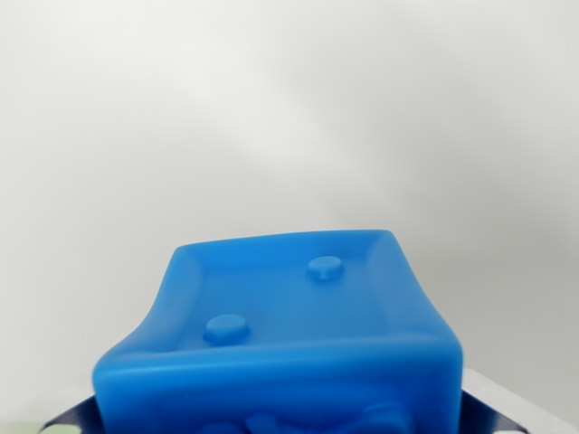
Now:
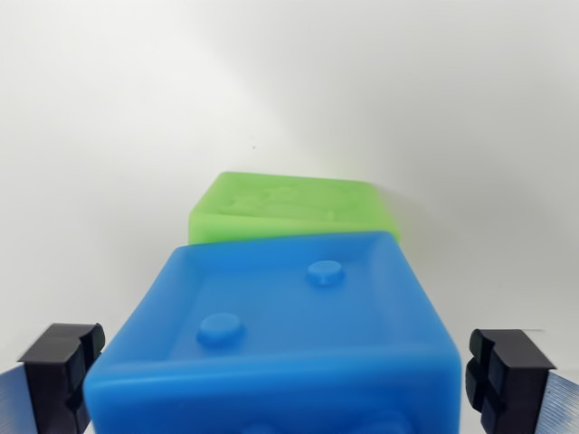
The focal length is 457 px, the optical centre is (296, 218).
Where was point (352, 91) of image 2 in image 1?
out of view
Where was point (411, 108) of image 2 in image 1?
out of view
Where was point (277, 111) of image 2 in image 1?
out of view
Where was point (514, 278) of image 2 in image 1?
out of view
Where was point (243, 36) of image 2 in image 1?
out of view
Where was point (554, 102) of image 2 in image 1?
out of view
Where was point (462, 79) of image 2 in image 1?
out of view
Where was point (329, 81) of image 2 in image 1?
out of view
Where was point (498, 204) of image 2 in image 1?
out of view
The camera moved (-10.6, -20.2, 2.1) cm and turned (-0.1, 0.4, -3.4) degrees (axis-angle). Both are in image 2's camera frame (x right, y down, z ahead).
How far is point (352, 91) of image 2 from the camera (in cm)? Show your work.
In image 1: out of view, so can't triangulate
Depth by eye ≈ 15.3 cm
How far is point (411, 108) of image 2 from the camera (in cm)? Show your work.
In image 1: out of view, so can't triangulate
Depth by eye ≈ 15.4 cm
